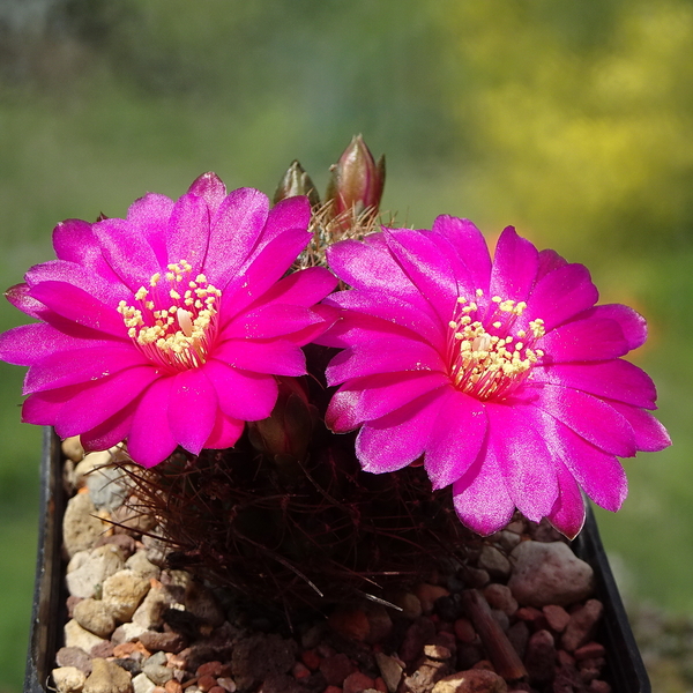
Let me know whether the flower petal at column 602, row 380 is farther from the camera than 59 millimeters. Yes.
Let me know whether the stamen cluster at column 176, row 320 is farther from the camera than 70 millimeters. Yes.
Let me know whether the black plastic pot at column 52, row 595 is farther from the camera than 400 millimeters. No.
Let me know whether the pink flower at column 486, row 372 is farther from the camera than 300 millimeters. No.
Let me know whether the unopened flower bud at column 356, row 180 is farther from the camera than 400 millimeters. No.
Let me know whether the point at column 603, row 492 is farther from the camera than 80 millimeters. Yes.
